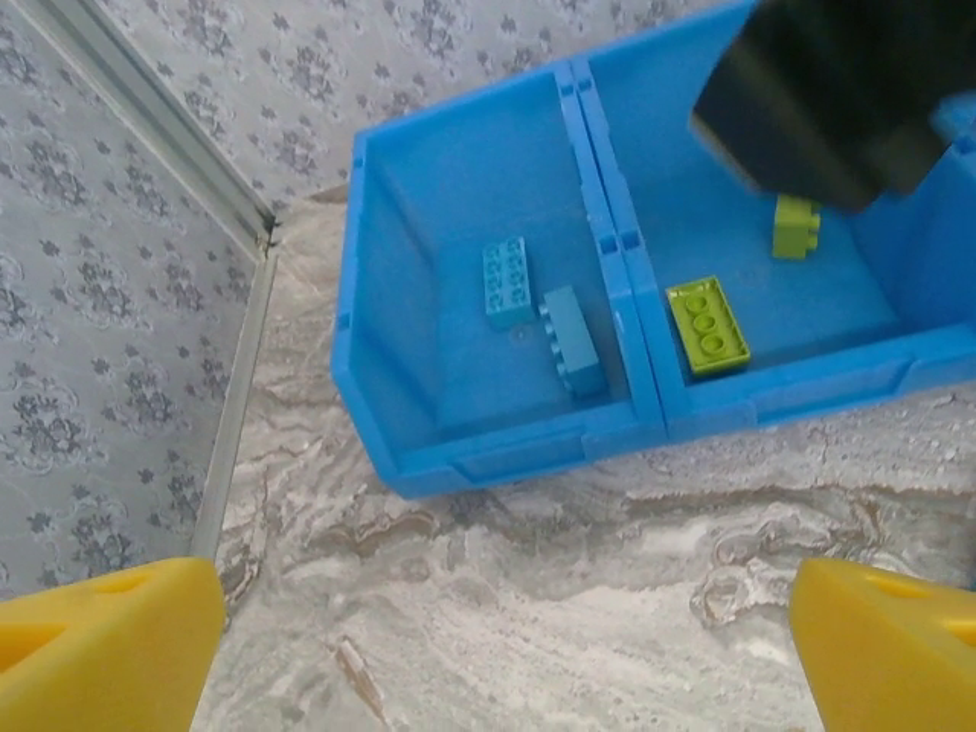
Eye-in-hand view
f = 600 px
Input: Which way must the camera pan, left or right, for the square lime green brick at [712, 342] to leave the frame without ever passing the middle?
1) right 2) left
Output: 2
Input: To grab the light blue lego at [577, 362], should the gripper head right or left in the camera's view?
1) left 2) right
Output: 2
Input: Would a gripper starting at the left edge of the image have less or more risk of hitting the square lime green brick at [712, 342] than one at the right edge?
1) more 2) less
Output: 2
